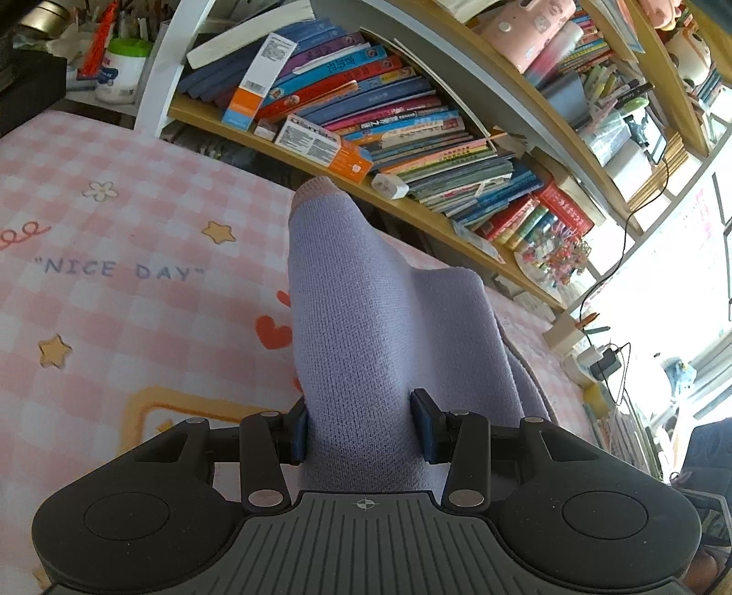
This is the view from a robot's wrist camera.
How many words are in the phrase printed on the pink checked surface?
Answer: Two
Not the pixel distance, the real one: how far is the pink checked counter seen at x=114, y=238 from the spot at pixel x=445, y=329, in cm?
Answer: 27.2
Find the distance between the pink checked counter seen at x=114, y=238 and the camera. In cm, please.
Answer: 22.9
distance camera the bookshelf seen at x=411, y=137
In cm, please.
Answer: 50.4
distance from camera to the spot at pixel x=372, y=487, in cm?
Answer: 10.3
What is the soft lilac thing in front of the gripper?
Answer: It is a knitted piece of fabric, probably a garment.
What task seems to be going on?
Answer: Handling or folding a piece of clothing
